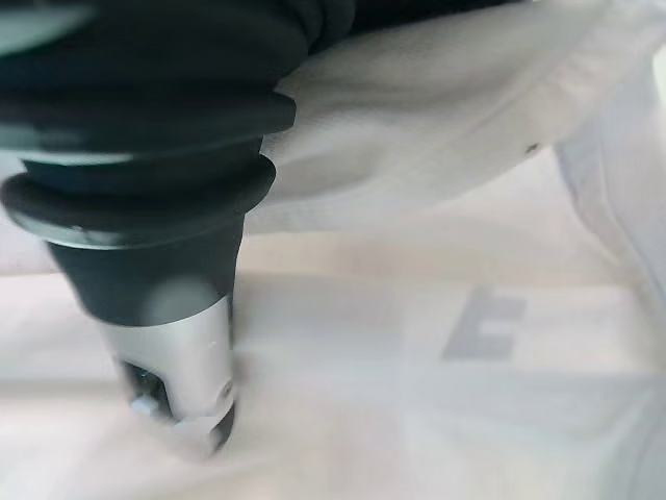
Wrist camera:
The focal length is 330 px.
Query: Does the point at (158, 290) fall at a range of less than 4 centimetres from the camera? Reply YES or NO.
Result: NO.
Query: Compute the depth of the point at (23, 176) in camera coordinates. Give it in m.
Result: 0.067 metres.
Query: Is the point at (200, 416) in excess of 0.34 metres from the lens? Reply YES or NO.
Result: NO.
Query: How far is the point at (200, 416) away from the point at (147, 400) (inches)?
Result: 1.0 inches.
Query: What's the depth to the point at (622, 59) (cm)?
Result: 10.3 centimetres.
